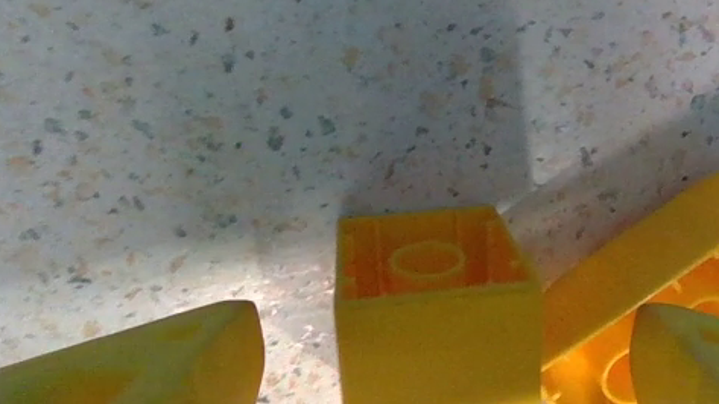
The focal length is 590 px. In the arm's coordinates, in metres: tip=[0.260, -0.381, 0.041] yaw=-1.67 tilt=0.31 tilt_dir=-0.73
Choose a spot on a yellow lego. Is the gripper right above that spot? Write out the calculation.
Yellow lego: at (438, 293)
Going straight down, the gripper lands at: (444, 334)
Gap right in the picture ≈ -0.002 m
Gap up in the picture ≈ 0.009 m
Picture right, in the arm's axes = (cos(yaw), sin(yaw)) = (cos(-1.67), sin(-1.67)) = (-0.099, -0.995)
Picture up, in the arm's axes = (-sin(yaw), cos(yaw)) = (0.995, -0.099)
Move = gap right · picture right + gap up · picture up = -0.002 · (-0.099, -0.995) + 0.009 · (0.995, -0.099) = (0.009, 0.001) m
New position = tip + move = (0.260, -0.381) + (0.009, 0.001) = (0.269, -0.380) m
Length of the move = √(0.009² + 0.001²) = 0.009 m
Lined up (within 0.02 m)? 0.009 < 0.02, so yes
